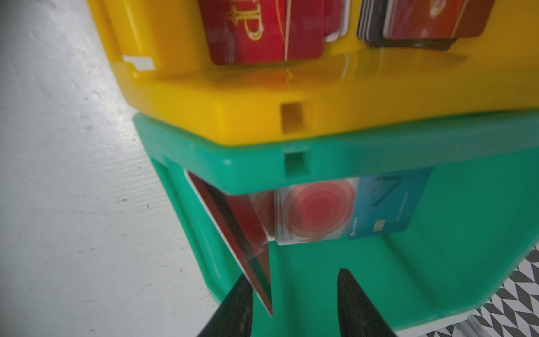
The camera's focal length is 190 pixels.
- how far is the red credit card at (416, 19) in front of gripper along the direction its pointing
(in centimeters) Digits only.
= 4.7
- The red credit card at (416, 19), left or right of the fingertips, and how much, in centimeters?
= 6.3 to the right
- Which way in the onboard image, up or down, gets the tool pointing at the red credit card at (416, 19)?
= up
